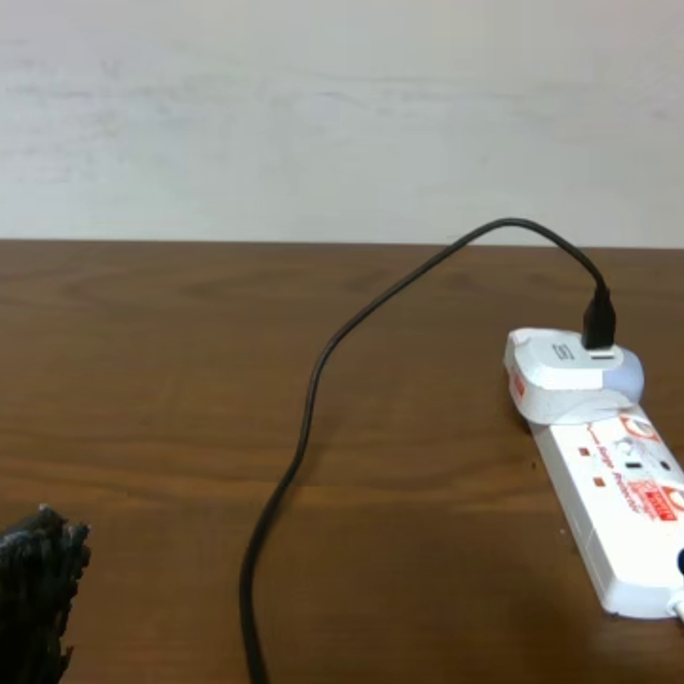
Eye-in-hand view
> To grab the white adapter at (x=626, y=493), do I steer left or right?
right
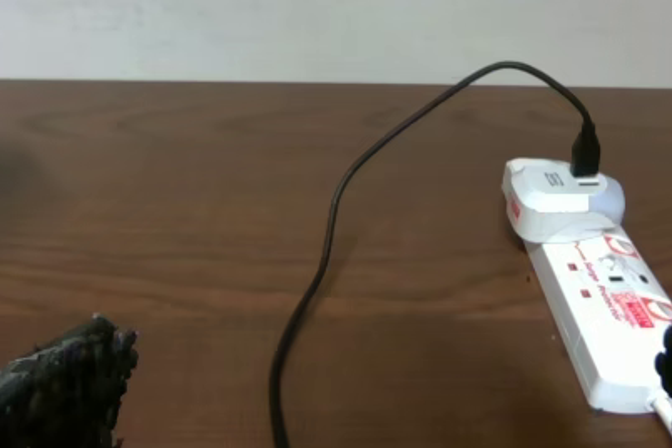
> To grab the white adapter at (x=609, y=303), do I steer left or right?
right
